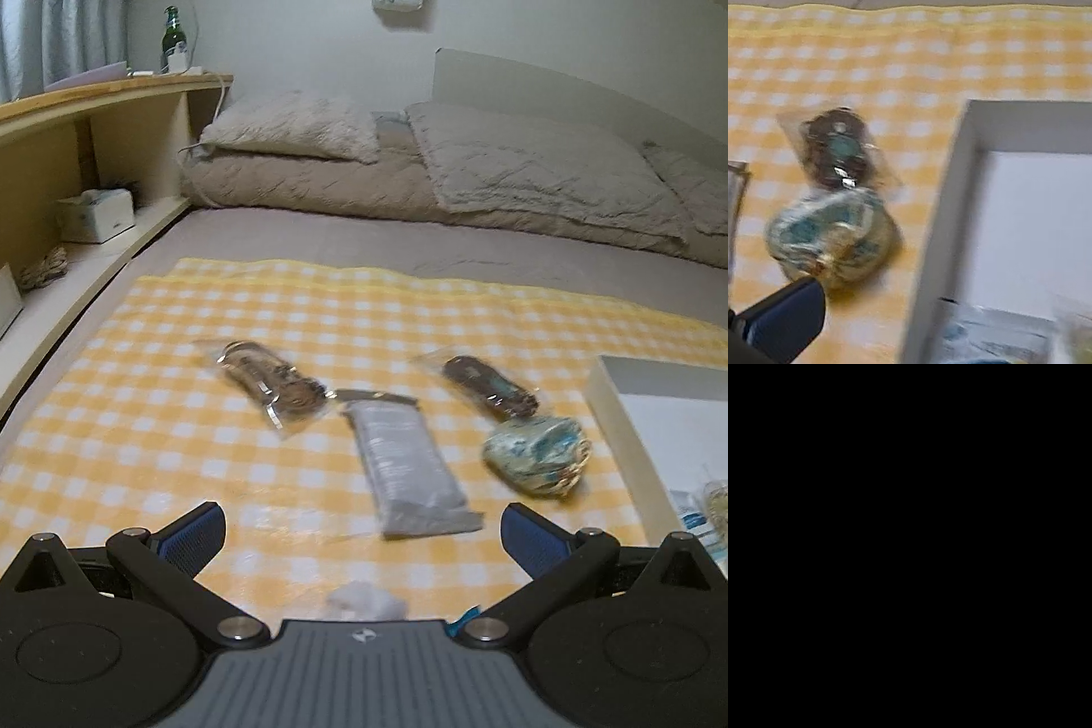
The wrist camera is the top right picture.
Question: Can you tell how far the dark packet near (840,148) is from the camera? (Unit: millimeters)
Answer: Somewhere near 422 mm.

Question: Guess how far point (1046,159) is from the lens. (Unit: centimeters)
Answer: Approximately 38 cm.

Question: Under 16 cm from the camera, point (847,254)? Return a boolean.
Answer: False

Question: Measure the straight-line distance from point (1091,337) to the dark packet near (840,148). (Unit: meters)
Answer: About 0.26 m apart.

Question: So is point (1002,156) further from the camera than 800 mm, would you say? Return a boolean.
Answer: False

